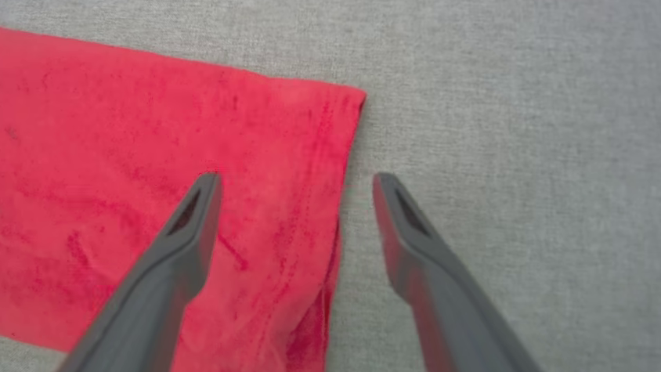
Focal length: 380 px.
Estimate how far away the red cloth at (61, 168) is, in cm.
18.5
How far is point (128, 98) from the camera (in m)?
0.188
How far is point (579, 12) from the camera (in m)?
0.177
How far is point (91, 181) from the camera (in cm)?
18.3
